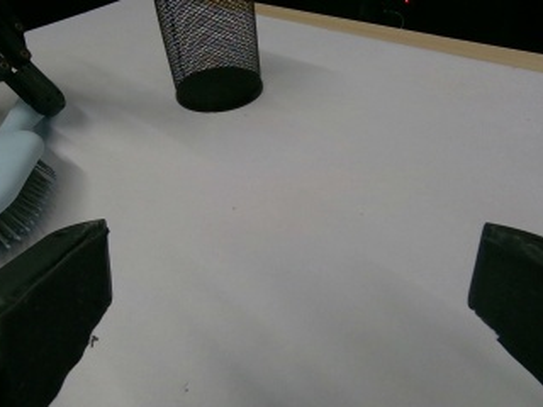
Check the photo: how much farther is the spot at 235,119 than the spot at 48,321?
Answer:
Something like 24.8 centimetres.
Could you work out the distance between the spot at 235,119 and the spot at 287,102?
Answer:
Around 5.1 centimetres.
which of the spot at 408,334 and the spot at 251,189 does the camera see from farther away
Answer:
The spot at 251,189, it's more distant.
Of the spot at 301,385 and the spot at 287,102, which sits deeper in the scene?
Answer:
That would be the spot at 287,102.
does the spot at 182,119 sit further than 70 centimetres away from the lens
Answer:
no
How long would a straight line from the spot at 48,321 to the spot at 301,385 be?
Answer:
The distance is about 11.8 centimetres.
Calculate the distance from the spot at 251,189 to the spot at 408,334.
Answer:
roughly 12.8 centimetres
